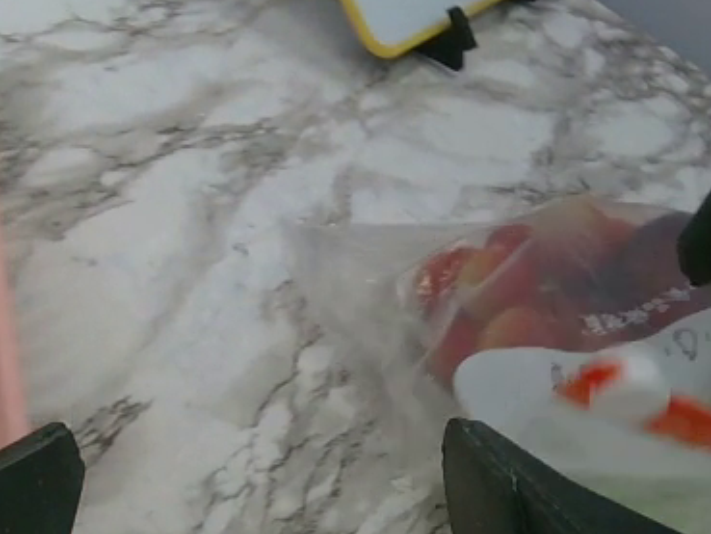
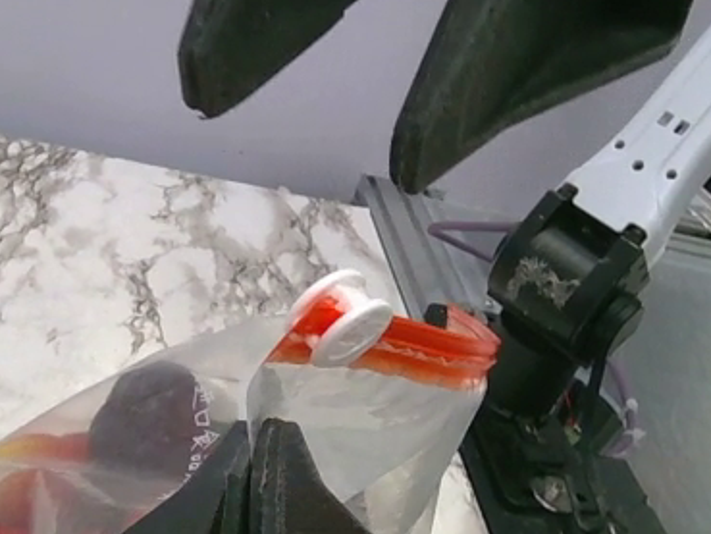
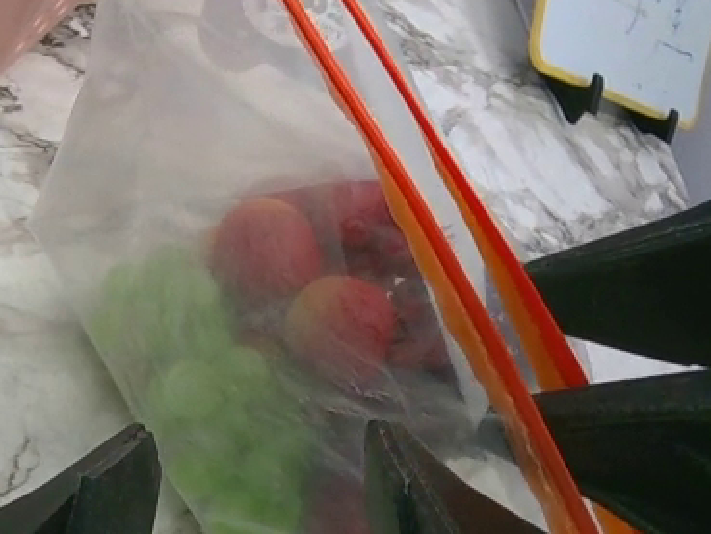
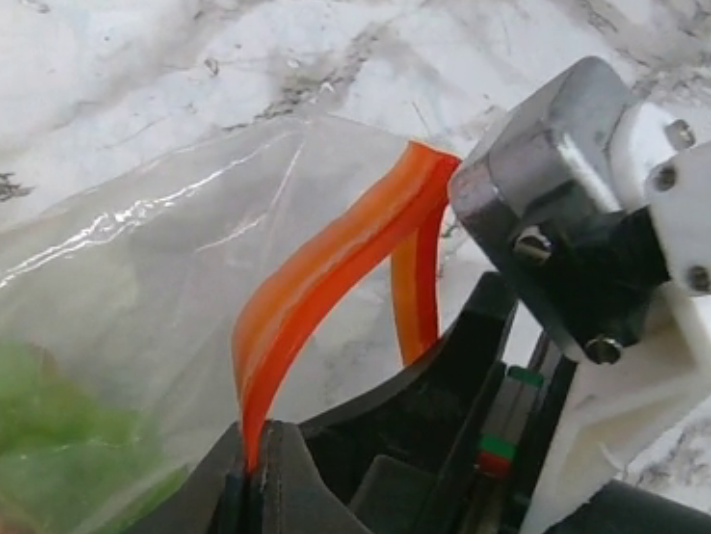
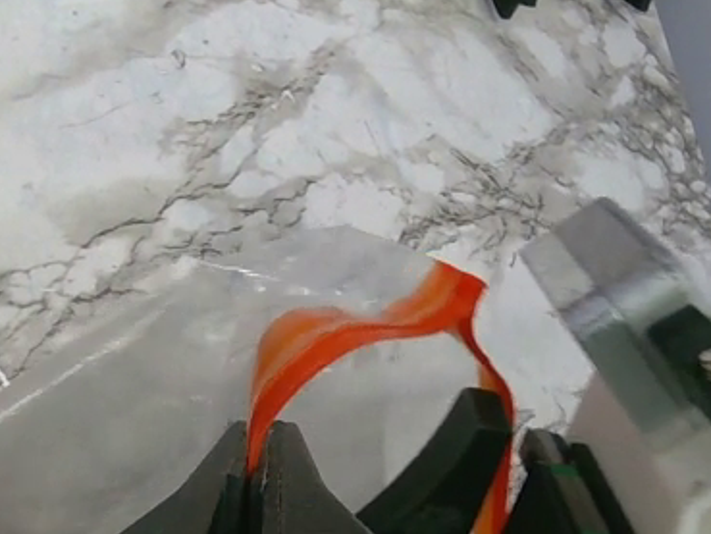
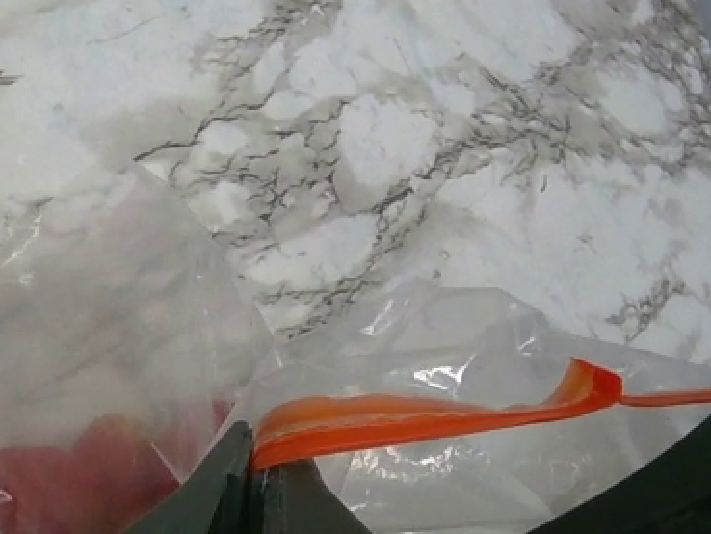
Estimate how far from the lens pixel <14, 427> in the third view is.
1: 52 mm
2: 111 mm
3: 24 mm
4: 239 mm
4: 239 mm
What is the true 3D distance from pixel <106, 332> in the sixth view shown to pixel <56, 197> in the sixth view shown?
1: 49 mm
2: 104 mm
1: 49 mm
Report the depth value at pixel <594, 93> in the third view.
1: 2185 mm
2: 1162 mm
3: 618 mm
3: 618 mm
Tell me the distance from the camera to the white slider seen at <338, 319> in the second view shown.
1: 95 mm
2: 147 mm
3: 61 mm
2: 147 mm
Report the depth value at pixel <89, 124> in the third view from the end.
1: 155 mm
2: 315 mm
2: 315 mm
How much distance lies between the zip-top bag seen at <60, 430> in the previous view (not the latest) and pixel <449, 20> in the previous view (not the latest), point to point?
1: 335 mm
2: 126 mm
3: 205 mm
1: 335 mm
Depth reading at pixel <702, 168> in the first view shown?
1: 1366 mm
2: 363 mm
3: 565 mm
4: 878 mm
3: 565 mm
